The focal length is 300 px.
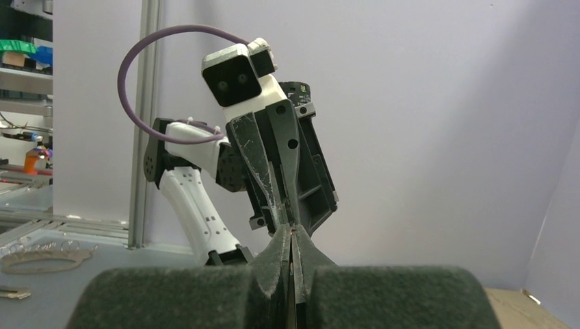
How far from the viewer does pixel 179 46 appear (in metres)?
0.68

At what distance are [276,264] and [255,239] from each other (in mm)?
704

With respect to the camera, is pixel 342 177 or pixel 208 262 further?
pixel 342 177

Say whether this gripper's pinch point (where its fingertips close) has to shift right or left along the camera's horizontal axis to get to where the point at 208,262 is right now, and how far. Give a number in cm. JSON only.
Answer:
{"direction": "left", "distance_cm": 12.8}

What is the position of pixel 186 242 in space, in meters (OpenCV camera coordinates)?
(-0.275, 0.190, 0.748)

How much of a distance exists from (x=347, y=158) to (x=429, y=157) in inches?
8.28

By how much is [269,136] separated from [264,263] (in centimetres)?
15.2

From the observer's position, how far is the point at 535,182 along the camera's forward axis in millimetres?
772

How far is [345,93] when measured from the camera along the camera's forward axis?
71.1 centimetres

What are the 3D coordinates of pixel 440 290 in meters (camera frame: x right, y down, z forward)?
(0.016, 0.013, 0.032)

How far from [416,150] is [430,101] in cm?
12.3

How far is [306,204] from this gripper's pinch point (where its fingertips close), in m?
0.09

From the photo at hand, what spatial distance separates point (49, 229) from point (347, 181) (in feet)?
2.48

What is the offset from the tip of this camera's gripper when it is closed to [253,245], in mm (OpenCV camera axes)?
(-106, 163, 623)

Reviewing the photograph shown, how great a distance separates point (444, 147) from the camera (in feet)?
2.45

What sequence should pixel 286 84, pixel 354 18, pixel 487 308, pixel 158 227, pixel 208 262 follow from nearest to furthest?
pixel 487 308, pixel 286 84, pixel 208 262, pixel 354 18, pixel 158 227

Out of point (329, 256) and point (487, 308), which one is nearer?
point (487, 308)

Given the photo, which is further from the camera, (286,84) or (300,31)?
(300,31)

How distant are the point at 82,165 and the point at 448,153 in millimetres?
987

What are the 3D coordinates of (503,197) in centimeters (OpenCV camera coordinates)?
(54.9, 7.9, 77.6)

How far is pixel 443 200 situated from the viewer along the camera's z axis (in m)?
0.77

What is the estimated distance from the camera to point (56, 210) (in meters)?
0.89

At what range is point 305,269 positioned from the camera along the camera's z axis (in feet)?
0.28

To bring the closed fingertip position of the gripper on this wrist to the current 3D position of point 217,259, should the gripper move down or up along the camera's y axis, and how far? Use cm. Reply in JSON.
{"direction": "down", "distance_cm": 10.0}

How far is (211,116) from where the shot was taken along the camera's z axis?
70.6 cm

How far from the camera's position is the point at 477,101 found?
0.73 meters

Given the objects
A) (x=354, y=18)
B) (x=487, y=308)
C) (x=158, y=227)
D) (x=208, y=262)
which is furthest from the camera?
(x=158, y=227)
